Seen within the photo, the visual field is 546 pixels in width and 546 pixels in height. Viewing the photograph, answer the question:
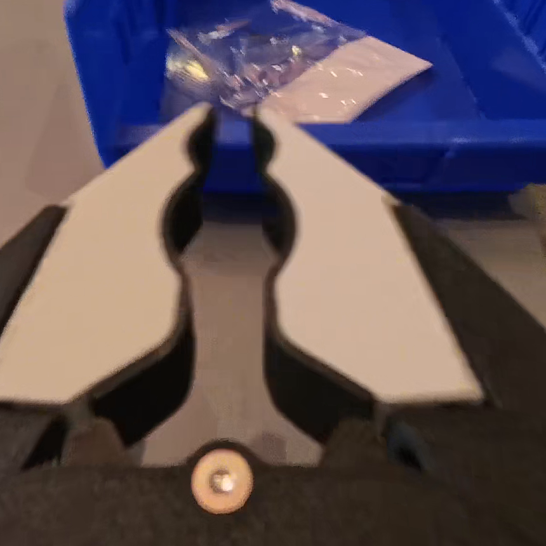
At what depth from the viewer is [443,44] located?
0.319 m

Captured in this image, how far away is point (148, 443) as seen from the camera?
7.46 inches

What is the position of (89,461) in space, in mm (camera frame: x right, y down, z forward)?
(-21, 20, 62)

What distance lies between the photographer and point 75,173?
251 mm

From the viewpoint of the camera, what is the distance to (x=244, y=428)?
19.5 cm

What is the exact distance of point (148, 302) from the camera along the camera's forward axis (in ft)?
0.257

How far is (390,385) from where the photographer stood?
0.072 meters

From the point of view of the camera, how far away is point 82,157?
0.846ft

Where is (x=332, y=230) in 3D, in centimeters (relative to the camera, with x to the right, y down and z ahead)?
(1.0, -0.9, 9.2)

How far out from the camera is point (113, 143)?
192 mm

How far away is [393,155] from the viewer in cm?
20.5
